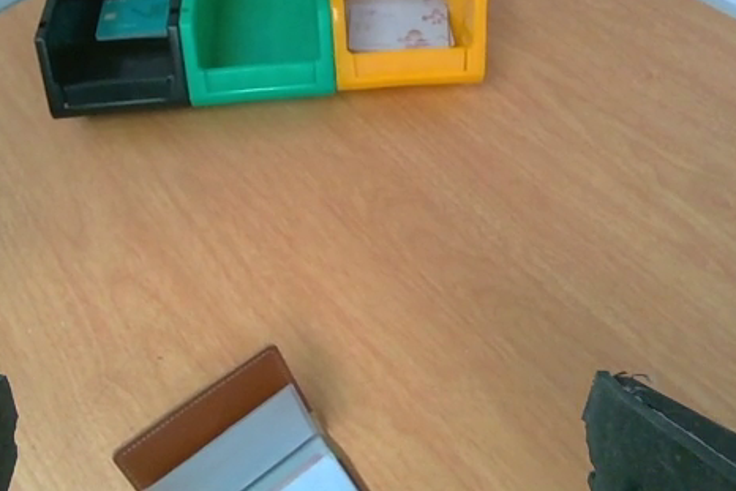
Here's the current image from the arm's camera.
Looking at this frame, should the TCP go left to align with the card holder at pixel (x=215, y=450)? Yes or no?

yes

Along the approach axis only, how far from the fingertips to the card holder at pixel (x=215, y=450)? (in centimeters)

17 cm

